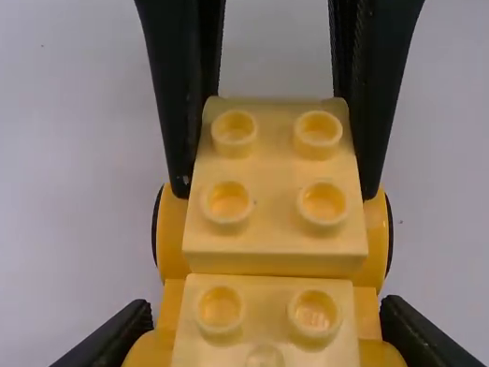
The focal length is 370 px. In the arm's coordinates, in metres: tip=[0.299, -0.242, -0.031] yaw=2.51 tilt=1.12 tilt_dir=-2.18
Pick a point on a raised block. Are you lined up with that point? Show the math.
Raised block: pixel (263, 332)
Spot straight below the gripper: (267, 318)
Gap right in the picture ≈ 0.001 m
Gap up in the picture ≈ -0.013 m
Picture right, in the arm's axes = (cos(yaw), sin(yaw)) = (cos(2.51), sin(2.51)) = (-0.807, 0.590)
Picture up, in the arm's axes = (-sin(yaw), cos(yaw)) = (-0.590, -0.807)
Move = gap right × picture right + gap up × picture up = 0.001 × (-0.807, 0.590) + (-0.013) × (-0.590, -0.807) = (0.007, 0.011) m
Goal = tip + move = (0.299, -0.242) + (0.007, 0.011) = (0.306, -0.231) m
Distance to move = √(0.007² + 0.011²) = 0.013 m
Lined up (within 0.02 m)? 0.013 < 0.02, so yes
